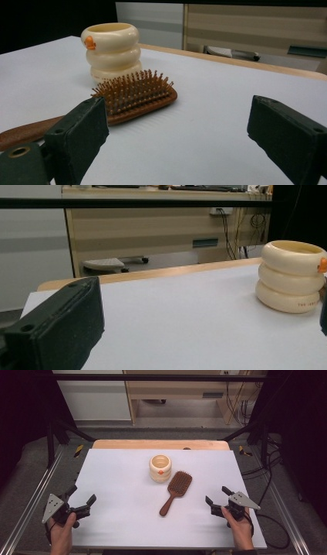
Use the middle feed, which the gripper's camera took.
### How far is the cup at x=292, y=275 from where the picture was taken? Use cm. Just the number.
32.5

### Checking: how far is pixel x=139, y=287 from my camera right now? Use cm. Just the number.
43.7

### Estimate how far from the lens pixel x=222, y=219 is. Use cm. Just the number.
164.9

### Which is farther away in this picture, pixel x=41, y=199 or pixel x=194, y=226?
pixel x=194, y=226

